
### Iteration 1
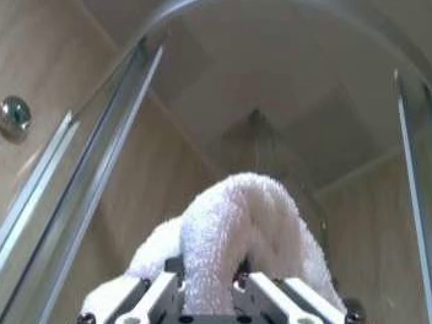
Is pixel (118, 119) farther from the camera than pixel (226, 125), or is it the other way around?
Pixel (226, 125)

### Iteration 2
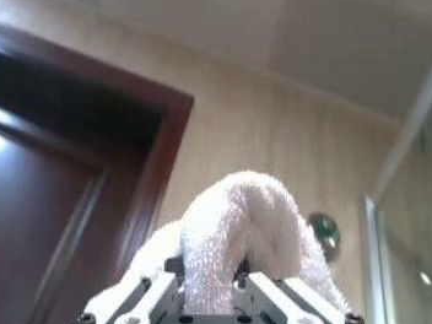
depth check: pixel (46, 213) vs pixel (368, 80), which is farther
Pixel (368, 80)

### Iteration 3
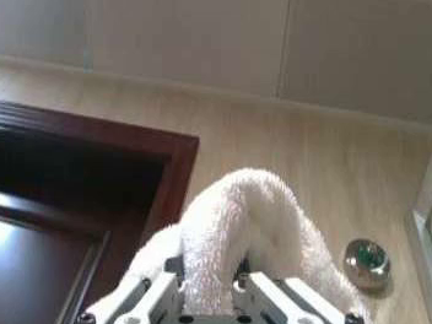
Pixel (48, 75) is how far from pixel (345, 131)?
943 millimetres

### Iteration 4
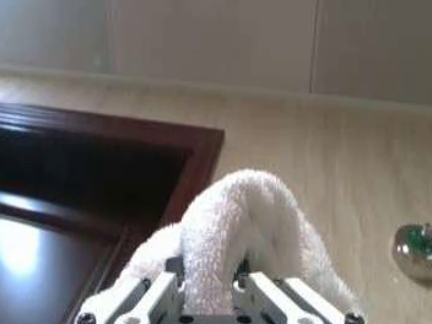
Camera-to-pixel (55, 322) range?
746 millimetres
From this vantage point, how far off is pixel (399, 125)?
1059 millimetres

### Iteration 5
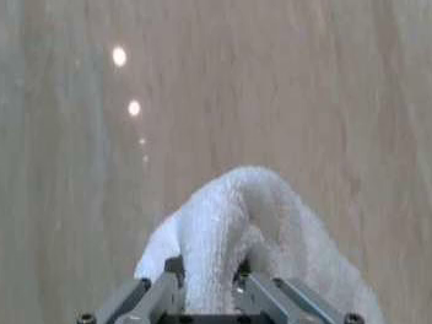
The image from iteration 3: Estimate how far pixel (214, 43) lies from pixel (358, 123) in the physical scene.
462 millimetres

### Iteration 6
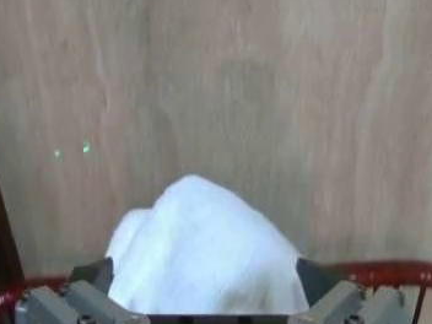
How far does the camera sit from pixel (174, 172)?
331 millimetres
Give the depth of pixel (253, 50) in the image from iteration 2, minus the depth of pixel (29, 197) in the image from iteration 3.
257 millimetres
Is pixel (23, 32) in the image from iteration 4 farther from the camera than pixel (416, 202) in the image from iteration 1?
Yes
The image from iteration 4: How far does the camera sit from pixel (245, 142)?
994 millimetres
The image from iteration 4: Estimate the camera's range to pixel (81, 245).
903 millimetres
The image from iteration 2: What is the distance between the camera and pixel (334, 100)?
1350 millimetres
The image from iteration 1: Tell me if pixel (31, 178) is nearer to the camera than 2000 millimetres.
Yes
